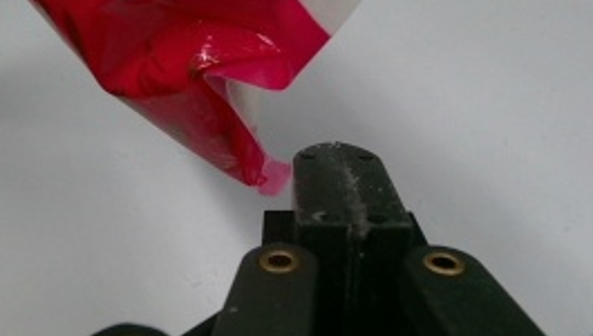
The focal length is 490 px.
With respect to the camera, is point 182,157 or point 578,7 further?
point 578,7

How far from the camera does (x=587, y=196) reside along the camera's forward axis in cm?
24.8

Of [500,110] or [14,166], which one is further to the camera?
[500,110]

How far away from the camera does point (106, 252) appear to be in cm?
22.1

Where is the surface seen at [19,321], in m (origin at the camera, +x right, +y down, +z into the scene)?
(-0.114, 0.063, 0.199)

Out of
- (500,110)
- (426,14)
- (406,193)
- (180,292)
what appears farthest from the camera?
(426,14)

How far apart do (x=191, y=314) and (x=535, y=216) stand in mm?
167

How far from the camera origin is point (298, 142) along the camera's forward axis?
0.873 ft

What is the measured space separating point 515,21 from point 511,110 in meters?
0.110

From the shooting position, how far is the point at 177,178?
248mm

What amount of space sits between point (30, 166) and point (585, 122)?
0.316m

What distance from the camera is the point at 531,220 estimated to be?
0.237 metres

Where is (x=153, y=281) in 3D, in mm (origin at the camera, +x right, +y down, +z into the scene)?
(-62, 48, 209)

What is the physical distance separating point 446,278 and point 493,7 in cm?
36.1

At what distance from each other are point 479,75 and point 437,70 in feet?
0.089

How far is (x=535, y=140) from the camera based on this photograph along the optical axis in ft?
0.906

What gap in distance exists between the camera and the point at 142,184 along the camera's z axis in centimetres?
24.7

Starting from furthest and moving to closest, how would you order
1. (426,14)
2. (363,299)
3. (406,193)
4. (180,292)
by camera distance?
(426,14), (406,193), (180,292), (363,299)

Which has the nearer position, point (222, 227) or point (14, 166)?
point (222, 227)

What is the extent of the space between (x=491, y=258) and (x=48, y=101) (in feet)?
0.875

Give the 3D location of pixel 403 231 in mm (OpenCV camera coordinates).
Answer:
(17, 10, 80)

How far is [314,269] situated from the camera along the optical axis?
0.073 m

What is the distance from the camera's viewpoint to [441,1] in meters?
0.383
